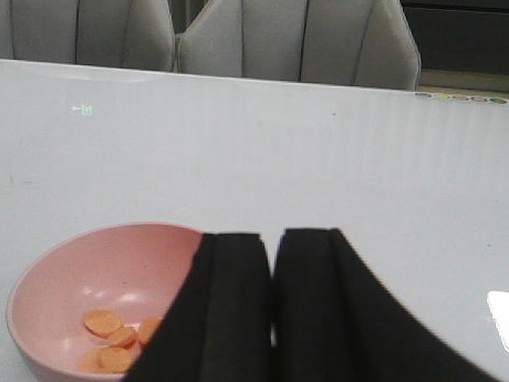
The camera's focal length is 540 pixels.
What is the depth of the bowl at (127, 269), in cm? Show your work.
Real span ≈ 7.8 cm
Edge pixels: (41, 255), (139, 322)
Span in pixels = √((139 - 41)² + (322 - 255)²) = 119 px
Distance = focal length × real span / span in pixels = 540 × 7.8 / 119 = 35.4 cm
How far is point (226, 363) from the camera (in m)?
0.074
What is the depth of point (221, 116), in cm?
73.3
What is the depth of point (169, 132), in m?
0.679
